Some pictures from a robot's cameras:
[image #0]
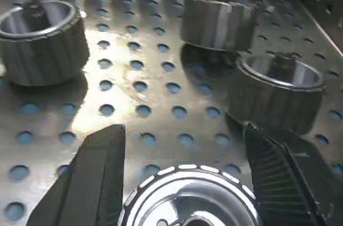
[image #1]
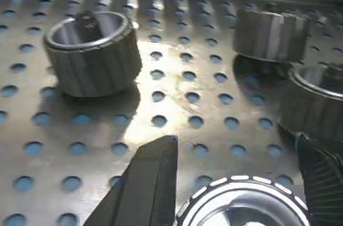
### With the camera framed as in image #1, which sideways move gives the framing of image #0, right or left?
right

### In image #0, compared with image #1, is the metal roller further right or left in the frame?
left

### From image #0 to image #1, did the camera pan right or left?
left

